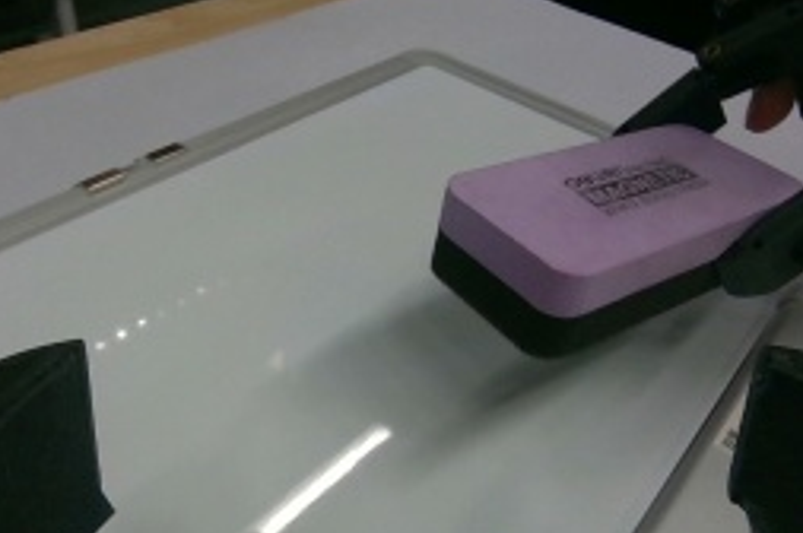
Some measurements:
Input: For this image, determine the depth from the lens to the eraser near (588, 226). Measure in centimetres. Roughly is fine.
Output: 17 centimetres
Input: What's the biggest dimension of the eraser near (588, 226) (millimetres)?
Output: 102 millimetres
